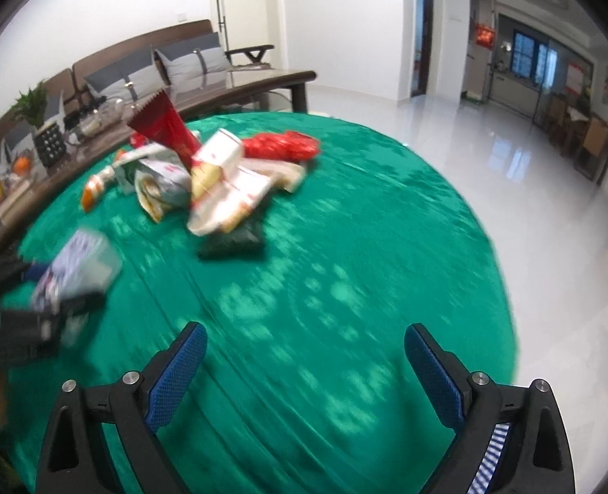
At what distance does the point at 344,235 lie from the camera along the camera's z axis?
187mm

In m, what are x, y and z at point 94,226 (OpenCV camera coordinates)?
(-0.249, -0.027, 0.221)

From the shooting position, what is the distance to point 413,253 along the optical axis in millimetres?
171

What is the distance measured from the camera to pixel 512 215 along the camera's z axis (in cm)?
91.2

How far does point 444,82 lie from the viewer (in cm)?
238.5

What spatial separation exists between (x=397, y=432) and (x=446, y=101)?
347.0cm

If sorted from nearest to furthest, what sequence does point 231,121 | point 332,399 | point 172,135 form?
point 332,399
point 172,135
point 231,121

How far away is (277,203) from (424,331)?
0.162 metres

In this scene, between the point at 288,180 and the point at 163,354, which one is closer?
the point at 163,354

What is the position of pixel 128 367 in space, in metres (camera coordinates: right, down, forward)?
(-0.110, 0.074, 0.115)

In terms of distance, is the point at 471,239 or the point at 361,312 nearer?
the point at 361,312

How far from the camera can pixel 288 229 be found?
19.5 cm

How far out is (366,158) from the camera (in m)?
0.275

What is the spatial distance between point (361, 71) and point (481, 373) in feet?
8.689

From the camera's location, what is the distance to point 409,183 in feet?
0.778

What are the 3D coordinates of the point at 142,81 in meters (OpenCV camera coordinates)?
(-1.185, -1.234, 1.269)

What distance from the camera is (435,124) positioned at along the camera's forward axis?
1.686 metres

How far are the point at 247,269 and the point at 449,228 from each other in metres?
0.165

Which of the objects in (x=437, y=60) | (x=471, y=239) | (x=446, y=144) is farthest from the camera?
(x=437, y=60)

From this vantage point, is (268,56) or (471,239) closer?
(471,239)

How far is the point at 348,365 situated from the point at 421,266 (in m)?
0.088

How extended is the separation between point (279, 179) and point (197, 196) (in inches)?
3.19

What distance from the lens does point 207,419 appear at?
0.316ft
